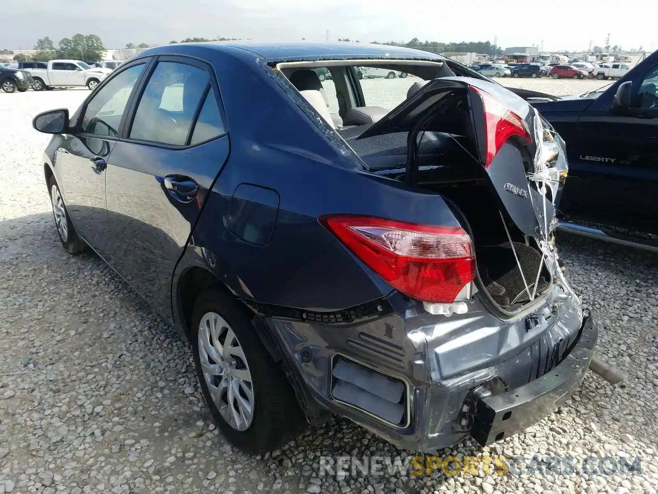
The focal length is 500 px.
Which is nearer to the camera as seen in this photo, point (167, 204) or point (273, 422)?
point (273, 422)

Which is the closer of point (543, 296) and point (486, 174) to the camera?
point (486, 174)

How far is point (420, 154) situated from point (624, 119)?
283 cm

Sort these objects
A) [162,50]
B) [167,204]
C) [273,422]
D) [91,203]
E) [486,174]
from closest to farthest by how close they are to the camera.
[486,174] < [273,422] < [167,204] < [162,50] < [91,203]

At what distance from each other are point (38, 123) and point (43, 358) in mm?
1696

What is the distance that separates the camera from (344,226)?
1588 mm

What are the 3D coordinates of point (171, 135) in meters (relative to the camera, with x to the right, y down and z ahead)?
(-0.77, -0.55, 2.46)

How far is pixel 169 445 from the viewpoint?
2.29m

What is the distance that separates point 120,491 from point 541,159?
211 cm

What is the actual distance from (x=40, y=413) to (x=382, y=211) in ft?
6.92

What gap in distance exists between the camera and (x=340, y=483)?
2.09 m

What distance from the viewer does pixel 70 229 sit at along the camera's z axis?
14.0ft

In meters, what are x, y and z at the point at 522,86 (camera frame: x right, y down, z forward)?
(12.01, -9.92, 30.95)

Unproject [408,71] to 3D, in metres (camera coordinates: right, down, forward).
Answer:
(0.48, -1.06, 3.00)

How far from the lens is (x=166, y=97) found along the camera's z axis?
105 inches

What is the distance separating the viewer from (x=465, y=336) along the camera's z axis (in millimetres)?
1629

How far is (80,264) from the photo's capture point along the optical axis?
4.31 metres

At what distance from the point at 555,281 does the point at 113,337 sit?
2.60 m

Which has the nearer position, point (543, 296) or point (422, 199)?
point (422, 199)

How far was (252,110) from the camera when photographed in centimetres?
199

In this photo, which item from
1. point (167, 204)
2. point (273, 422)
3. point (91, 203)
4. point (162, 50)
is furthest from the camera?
point (91, 203)

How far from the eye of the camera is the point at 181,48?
8.61 feet

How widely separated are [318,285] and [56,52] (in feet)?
302
